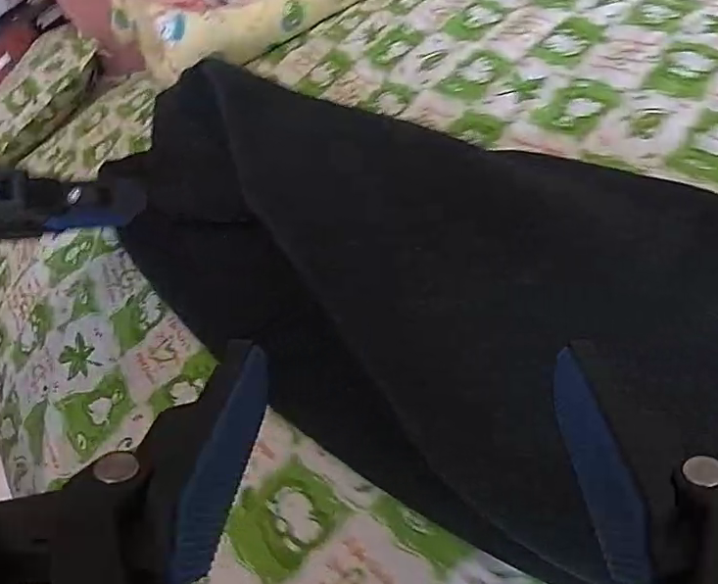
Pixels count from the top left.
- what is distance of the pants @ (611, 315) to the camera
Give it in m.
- ~0.184 m.
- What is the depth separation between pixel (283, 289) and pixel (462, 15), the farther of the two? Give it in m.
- ~0.112 m.
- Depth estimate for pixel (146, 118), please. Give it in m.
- ~0.473 m.
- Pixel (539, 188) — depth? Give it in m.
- ~0.222 m.
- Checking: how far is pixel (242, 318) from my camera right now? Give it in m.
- ~0.265 m.
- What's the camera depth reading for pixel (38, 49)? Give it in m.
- ~0.617 m.
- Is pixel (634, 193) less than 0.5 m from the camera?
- Yes.
